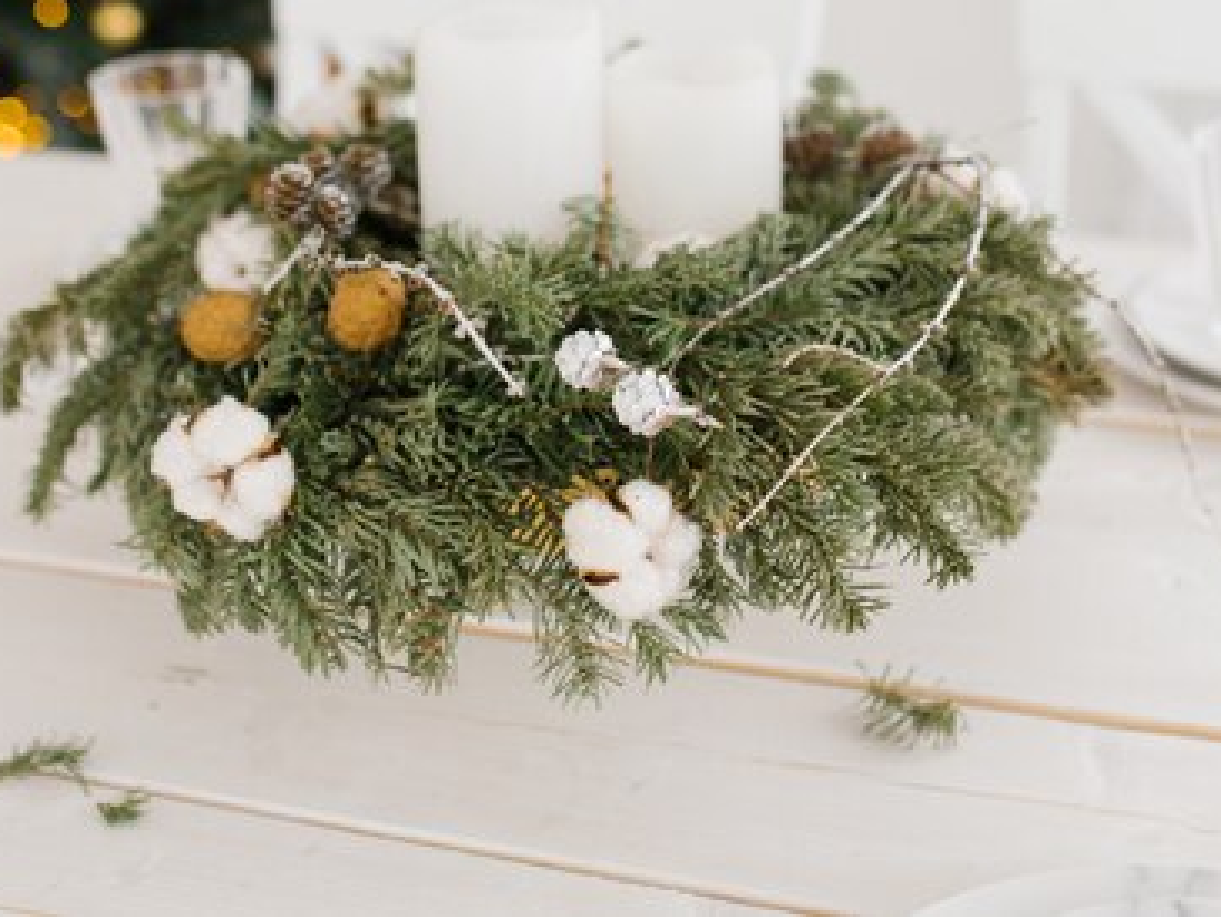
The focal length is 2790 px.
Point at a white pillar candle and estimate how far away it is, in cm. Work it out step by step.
Location: (510, 118)
Endpoints: (496, 235), (523, 8)
Size in pixels = sqrt((523 - 496)**2 + (235 - 8)**2) = 229 px
True size ~ 10.0 cm
Depth = focal length * true size / size in pixels = 2790 * 10.0 / 229 = 121.8 cm
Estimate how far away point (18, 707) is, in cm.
118.0
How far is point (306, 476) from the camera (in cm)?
110.0
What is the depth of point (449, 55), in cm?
120.4
